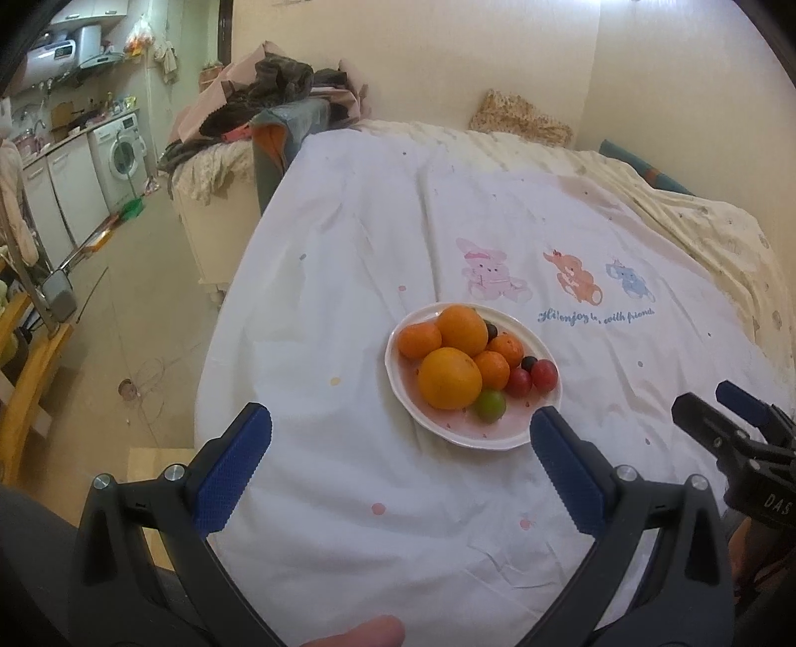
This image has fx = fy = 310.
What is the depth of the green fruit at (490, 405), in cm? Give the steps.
Actual size ≈ 3.3 cm
Endpoints: (481, 420), (500, 391)
Size in the image = sqrt((500 - 481)^2 + (420 - 391)^2) = 35 px
Depth = focal length * actual size / size in the image = 310 * 3.3 / 35 = 29.2 cm
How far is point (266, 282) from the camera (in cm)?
36.1
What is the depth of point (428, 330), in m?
0.31
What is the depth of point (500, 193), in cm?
68.4
